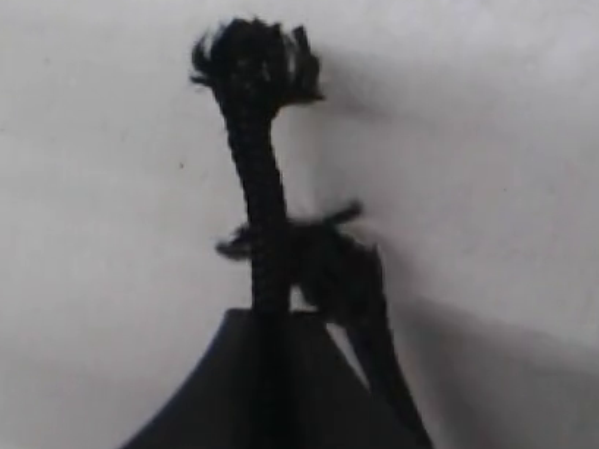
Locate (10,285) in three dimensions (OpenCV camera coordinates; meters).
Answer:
(-0.070, 0.015, 0.172)

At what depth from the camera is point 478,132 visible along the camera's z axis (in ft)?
0.494

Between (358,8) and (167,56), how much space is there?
0.042m

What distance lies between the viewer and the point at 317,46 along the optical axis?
15.1 cm

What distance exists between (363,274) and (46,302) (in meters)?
0.077

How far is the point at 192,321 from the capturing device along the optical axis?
16.8 centimetres

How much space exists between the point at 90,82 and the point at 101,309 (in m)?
0.053

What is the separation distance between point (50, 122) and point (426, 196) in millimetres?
86

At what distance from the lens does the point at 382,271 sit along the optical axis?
0.159 m

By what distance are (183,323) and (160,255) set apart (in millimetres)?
17

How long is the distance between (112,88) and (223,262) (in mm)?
47

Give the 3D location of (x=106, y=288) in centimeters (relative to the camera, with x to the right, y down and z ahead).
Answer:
(-4.5, 1.5, 16.8)

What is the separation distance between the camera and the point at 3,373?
0.177m

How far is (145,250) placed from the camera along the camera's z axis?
6.50 inches

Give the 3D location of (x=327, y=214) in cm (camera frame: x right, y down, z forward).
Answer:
(0.6, -0.2, 15.8)

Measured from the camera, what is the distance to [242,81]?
0.413 ft

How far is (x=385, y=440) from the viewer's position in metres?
0.080

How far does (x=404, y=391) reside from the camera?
0.495 ft
